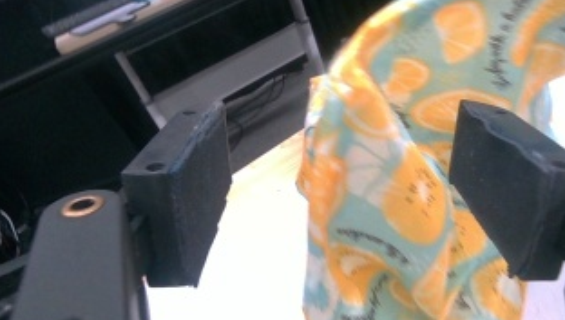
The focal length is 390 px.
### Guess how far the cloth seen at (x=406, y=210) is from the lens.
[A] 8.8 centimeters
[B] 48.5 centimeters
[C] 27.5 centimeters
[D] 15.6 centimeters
D

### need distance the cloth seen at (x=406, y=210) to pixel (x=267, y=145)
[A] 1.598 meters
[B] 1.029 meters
A

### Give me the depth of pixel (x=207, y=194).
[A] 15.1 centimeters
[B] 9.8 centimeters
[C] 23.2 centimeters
B

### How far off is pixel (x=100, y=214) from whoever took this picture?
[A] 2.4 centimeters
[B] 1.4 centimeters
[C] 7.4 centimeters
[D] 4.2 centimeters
C

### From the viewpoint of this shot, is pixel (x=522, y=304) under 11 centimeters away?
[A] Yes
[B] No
B

